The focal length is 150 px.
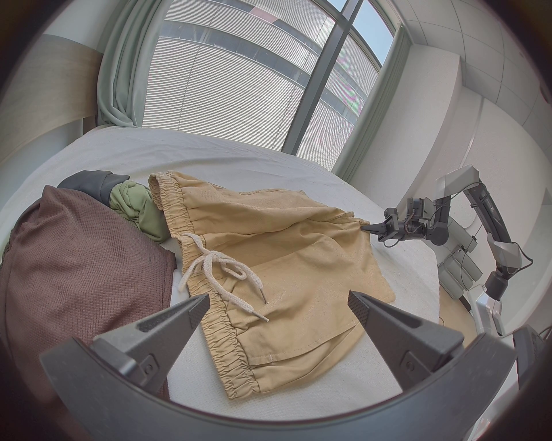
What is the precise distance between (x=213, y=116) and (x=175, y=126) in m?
0.289

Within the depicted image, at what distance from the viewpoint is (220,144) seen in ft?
2.546

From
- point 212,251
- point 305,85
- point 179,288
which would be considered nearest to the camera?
point 179,288

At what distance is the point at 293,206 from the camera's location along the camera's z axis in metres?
0.383

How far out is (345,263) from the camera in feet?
0.834

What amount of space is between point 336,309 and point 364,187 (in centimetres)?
215.6

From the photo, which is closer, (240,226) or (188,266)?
(188,266)

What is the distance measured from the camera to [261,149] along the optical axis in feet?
3.445

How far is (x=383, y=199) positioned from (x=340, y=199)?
1.523 m

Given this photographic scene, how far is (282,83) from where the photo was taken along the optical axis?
0.998 metres

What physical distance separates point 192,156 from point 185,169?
138mm

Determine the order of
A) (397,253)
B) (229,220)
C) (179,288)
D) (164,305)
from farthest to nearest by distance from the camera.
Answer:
(397,253)
(229,220)
(179,288)
(164,305)

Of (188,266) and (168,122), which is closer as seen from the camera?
(188,266)

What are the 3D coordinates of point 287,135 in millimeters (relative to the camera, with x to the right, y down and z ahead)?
(128, -862, 1388)

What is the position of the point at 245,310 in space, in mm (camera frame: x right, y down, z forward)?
(-31, 97, 145)

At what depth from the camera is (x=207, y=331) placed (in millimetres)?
117

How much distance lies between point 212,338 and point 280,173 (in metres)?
0.643

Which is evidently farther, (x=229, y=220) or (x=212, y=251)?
(x=229, y=220)

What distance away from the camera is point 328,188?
2.525 ft

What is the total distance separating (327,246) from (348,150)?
72.00 inches

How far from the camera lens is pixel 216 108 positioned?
90.3 centimetres

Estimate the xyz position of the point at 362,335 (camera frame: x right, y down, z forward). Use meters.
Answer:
(0.131, 0.173, 0.168)

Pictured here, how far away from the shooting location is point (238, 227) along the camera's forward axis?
0.641 feet
